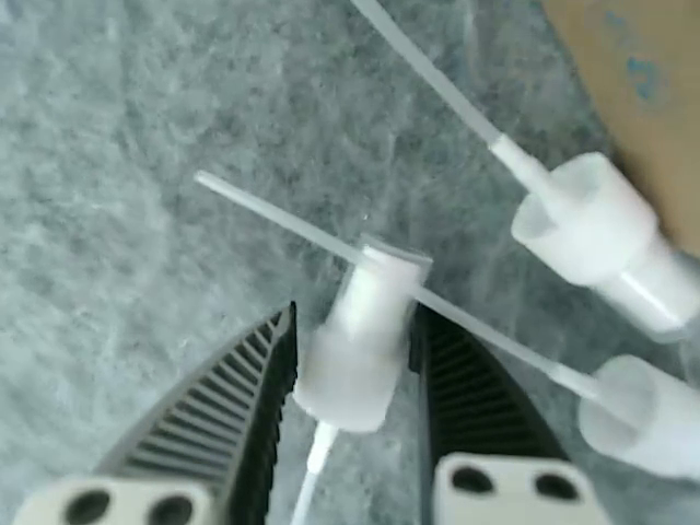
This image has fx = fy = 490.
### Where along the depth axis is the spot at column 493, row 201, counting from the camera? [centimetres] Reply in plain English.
From the lens, the spot at column 493, row 201 is about 12.4 cm away.

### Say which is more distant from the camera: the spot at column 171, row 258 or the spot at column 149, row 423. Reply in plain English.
Between the spot at column 149, row 423 and the spot at column 171, row 258, the one that lies farther from the camera is the spot at column 171, row 258.

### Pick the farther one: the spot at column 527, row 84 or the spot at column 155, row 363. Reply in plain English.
When the spot at column 527, row 84 and the spot at column 155, row 363 are compared by camera distance, the farther is the spot at column 155, row 363.

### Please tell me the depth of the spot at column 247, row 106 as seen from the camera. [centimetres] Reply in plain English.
The camera is separated from the spot at column 247, row 106 by 12.4 cm.

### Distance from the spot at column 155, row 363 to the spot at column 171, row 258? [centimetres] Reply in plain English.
From the spot at column 171, row 258 to the spot at column 155, row 363 it is 3.1 cm.

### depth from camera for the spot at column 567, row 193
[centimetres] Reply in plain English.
The camera depth at the spot at column 567, row 193 is 11.1 cm.

